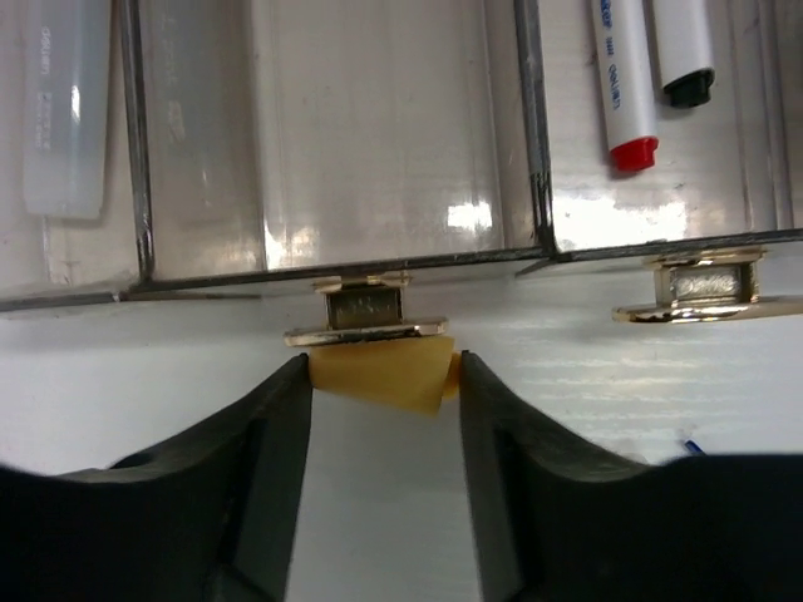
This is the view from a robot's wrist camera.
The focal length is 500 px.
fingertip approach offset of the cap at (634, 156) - 0.041 metres
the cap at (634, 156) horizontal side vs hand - right
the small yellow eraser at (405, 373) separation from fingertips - 0.013 metres
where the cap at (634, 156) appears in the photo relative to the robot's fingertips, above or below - above
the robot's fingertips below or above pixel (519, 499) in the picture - above
